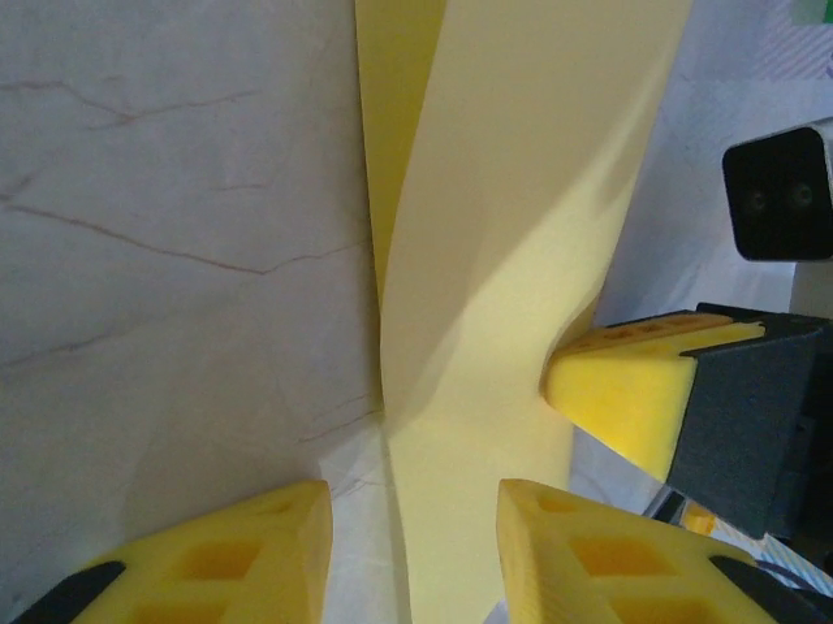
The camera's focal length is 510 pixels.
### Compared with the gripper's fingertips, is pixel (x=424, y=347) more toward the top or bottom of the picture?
top

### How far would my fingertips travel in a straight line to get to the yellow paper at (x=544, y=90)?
3.6 inches

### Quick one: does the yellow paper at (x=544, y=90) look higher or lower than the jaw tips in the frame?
higher

